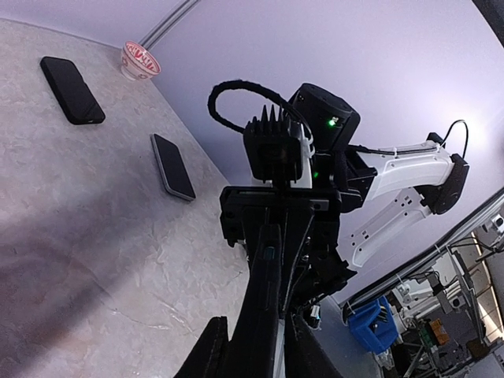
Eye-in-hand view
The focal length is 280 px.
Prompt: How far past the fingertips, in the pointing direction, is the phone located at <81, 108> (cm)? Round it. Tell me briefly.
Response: That'd be 31 centimetres.

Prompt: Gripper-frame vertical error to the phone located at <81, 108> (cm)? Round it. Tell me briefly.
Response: Move 4 centimetres up.

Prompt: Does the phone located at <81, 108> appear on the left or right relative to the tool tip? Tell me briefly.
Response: Left, I think.

